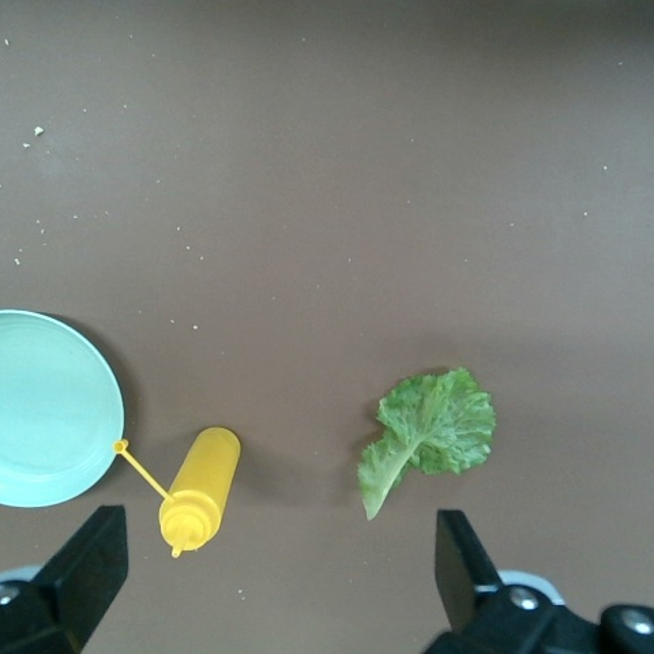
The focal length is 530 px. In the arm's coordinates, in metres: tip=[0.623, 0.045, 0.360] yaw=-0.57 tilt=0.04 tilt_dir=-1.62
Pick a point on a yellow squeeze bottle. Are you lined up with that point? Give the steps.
Yellow squeeze bottle: pixel (199, 488)
Spot straight below the gripper: (298, 335)
Error right in the picture ~ -0.078 m
Error up in the picture ~ -0.100 m
Picture right, in the arm's axes = (cos(yaw), sin(yaw)) = (cos(-0.57), sin(-0.57)) = (0.842, -0.540)
Picture up, in the arm's axes = (-sin(yaw), cos(yaw)) = (0.540, 0.842)
Move = error right * picture right + error up * picture up = -0.078 * (0.842, -0.540) + (-0.100) * (0.540, 0.842) = (-0.120, -0.042) m
Goal = tip + move = (0.623, 0.045) + (-0.120, -0.042) = (0.503, 0.003) m
Length of the move = sqrt((-0.120)**2 + (-0.042)**2) = 0.127 m
Lined up (within 0.02 m)? 0.127 >= 0.02, so no
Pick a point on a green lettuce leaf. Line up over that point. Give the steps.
Green lettuce leaf: pixel (429, 429)
Spot straight below the gripper: (298, 335)
Error right in the picture ~ 0.128 m
Error up in the picture ~ -0.094 m
Picture right, in the arm's axes = (cos(yaw), sin(yaw)) = (cos(-0.57), sin(-0.57)) = (0.842, -0.540)
Picture up, in the arm's axes = (-sin(yaw), cos(yaw)) = (0.540, 0.842)
Move = error right * picture right + error up * picture up = 0.128 * (0.842, -0.540) + (-0.094) * (0.540, 0.842) = (0.057, -0.148) m
Goal = tip + move = (0.623, 0.045) + (0.057, -0.148) = (0.680, -0.103) m
Length of the move = sqrt(0.057**2 + (-0.148)**2) = 0.159 m
Lined up already (within 0.02 m)? 0.159 >= 0.02, so no
